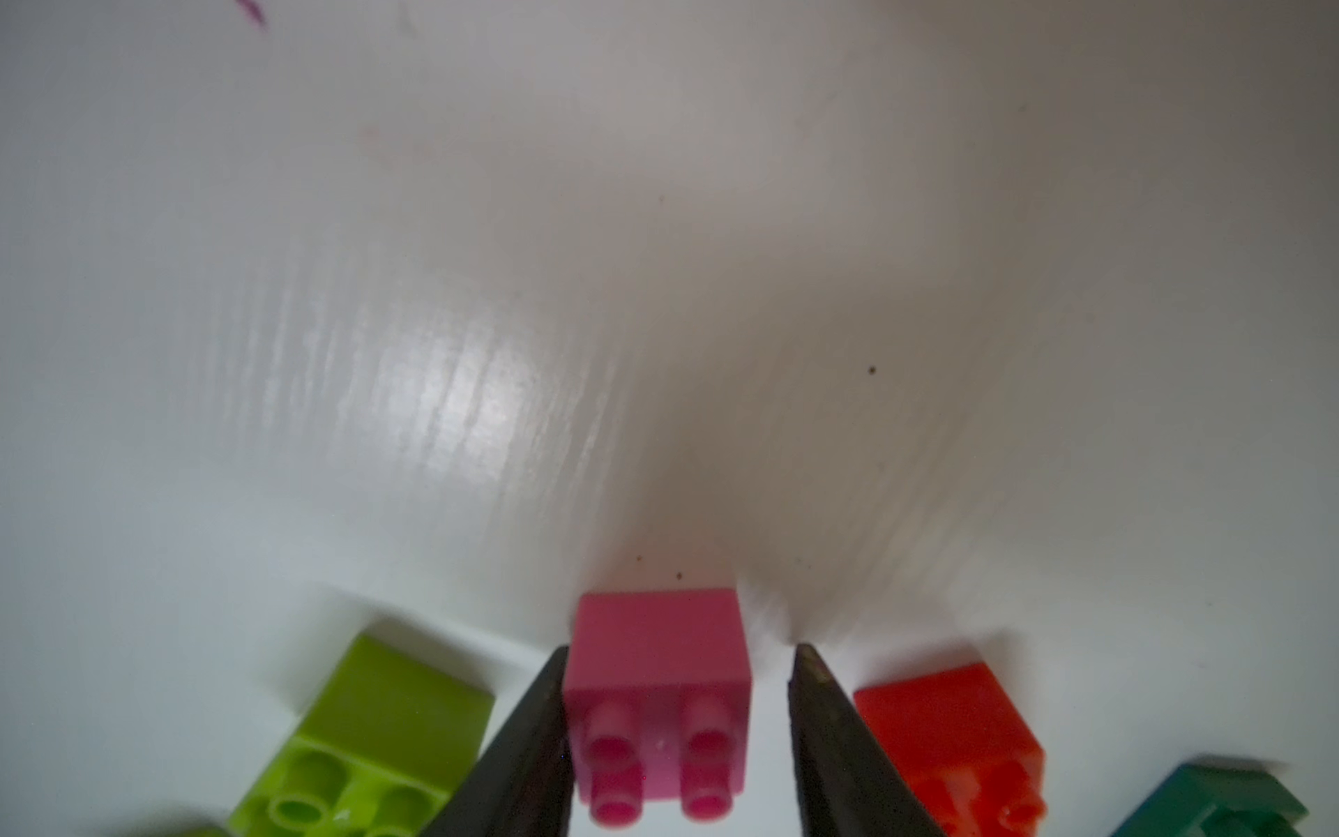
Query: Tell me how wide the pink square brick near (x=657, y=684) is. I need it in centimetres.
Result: 3.0
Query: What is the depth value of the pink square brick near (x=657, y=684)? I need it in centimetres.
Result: 7.5
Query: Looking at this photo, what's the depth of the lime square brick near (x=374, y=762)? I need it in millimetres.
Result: 84
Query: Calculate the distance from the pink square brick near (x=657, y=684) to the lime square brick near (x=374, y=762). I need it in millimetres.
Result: 55
